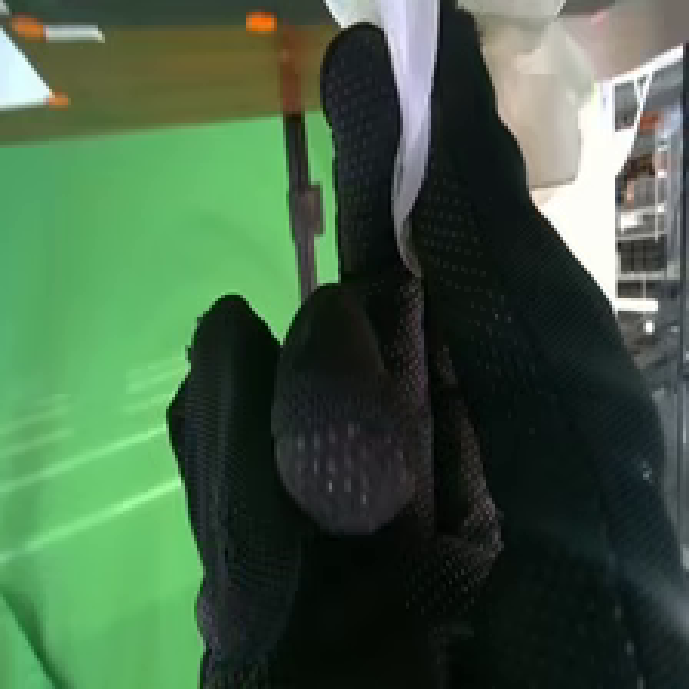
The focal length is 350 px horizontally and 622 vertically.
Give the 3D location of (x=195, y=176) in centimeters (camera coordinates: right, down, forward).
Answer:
(-47.8, -29.2, 108.6)

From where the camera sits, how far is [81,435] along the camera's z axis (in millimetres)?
1016

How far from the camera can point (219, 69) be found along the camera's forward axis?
0.811 ft

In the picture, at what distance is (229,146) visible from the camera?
3.679 ft

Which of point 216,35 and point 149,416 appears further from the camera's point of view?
point 149,416

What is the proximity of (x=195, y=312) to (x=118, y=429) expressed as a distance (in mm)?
299

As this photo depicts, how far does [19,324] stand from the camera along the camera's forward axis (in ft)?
3.106

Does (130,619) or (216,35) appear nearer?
(216,35)

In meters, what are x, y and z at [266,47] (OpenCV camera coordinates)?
(-0.055, -0.112, 0.234)

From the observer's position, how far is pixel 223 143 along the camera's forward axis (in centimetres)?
111.2

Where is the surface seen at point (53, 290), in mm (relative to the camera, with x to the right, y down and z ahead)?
(-827, -81, 969)

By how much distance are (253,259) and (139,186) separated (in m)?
0.353

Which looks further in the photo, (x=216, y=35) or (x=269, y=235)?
(x=269, y=235)

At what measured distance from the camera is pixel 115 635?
1074mm

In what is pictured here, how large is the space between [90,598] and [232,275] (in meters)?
0.697

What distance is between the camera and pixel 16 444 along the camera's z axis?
962mm

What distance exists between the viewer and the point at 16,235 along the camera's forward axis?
3.068 feet

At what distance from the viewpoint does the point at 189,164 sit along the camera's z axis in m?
1.076

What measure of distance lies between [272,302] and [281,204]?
196mm

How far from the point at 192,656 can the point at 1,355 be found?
0.756 meters

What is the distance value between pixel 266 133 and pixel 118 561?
2.955 feet
